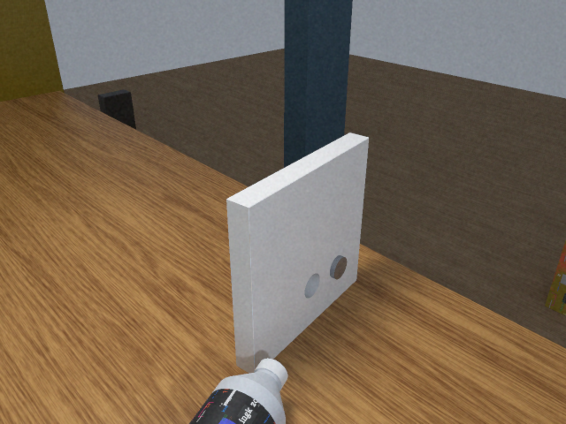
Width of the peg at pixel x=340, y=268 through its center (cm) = 2.8 cm
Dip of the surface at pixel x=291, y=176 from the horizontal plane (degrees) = 1 degree
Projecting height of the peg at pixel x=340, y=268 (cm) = 0.6 cm
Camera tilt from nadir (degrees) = 61 degrees
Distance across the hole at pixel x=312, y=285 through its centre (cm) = 3.0 cm
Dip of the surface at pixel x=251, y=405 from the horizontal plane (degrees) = 23 degrees
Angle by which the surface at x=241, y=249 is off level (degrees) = 90 degrees
